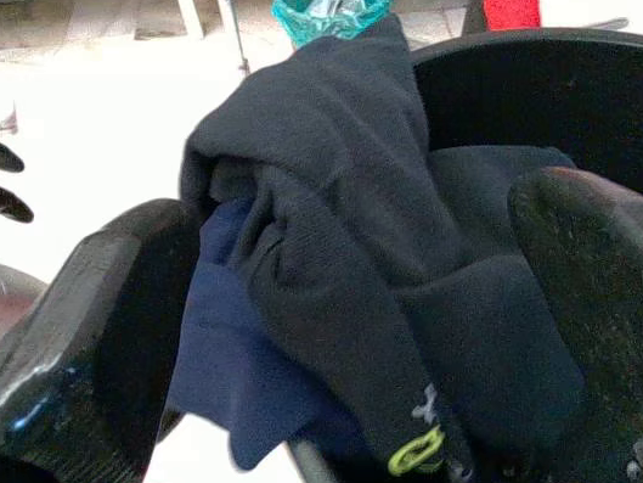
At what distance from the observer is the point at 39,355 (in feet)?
0.190

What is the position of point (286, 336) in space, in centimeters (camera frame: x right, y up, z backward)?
(-1.0, -2.6, -13.4)

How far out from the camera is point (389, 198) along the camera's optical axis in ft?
0.548

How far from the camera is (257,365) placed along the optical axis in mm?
142

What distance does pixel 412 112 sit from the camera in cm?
20.9

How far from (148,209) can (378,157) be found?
0.334 feet

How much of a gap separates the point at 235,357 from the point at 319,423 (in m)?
0.032

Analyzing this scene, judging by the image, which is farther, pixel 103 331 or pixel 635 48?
pixel 635 48

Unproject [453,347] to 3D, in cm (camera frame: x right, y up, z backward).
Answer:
(4.3, -3.4, -16.0)

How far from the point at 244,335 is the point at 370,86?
113 mm

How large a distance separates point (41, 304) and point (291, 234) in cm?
7.3

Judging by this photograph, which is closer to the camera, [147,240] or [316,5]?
[147,240]

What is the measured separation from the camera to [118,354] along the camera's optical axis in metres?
0.065

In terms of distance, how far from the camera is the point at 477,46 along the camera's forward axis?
275 millimetres

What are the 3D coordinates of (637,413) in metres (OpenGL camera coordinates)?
(0.045, -0.025, -0.072)

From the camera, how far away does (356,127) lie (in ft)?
0.570

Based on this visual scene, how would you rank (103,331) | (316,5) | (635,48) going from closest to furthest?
(103,331)
(635,48)
(316,5)

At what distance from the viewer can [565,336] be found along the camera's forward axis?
89 millimetres

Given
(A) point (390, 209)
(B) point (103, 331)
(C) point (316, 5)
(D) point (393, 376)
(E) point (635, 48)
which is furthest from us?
(C) point (316, 5)

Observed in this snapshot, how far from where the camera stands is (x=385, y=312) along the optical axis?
0.130m

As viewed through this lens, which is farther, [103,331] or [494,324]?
[494,324]

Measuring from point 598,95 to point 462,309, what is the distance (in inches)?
8.79

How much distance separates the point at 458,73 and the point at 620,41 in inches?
3.49
